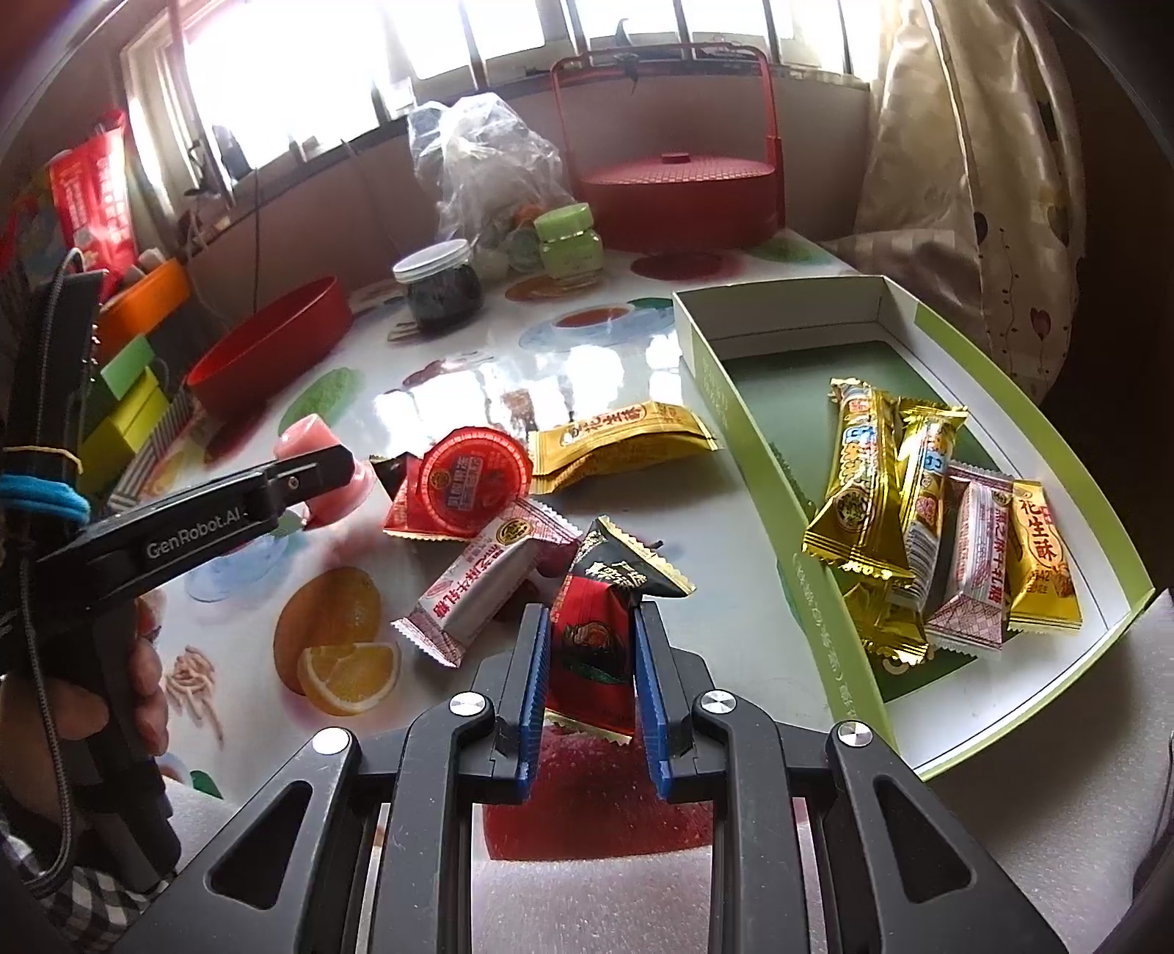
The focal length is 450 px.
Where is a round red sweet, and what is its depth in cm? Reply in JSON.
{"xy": [478, 468], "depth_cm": 17.2}
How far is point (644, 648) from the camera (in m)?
0.10
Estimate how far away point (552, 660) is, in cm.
11.5
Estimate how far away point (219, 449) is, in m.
0.32
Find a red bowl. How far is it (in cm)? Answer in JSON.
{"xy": [275, 346], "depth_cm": 33.5}
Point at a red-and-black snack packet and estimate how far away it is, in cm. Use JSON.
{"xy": [613, 571], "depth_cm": 12.1}
